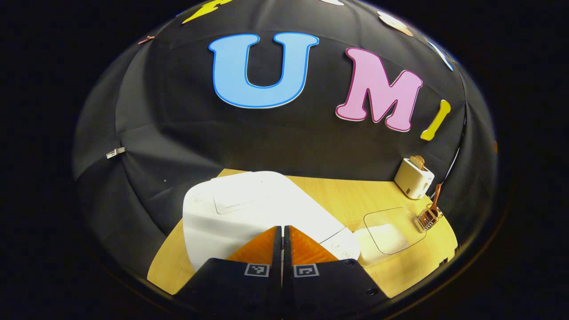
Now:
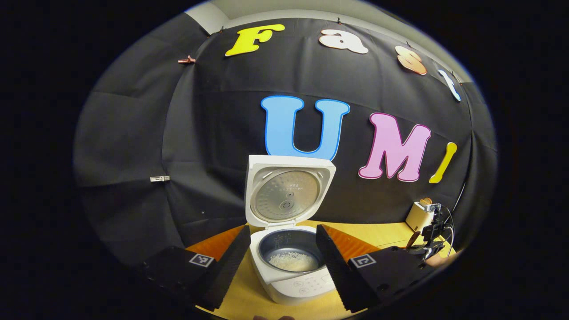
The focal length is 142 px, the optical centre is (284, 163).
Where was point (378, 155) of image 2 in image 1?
[360, 93]
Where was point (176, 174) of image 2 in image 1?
[131, 143]
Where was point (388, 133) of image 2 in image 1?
[371, 70]
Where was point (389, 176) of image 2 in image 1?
[375, 120]
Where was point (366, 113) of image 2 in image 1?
[341, 46]
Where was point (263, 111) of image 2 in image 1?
[211, 53]
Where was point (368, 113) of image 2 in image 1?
[344, 47]
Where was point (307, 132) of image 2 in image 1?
[264, 66]
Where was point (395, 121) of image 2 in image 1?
[379, 60]
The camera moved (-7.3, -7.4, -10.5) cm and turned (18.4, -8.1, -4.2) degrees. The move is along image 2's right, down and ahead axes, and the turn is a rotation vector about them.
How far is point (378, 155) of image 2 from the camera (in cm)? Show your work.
Match in image 1: (360, 93)
Lens distortion: too large to triangulate
Depth ≈ 47.9 cm
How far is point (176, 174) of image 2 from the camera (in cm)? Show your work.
Match in image 1: (131, 143)
Lens distortion: too large to triangulate
Depth ≈ 54.4 cm
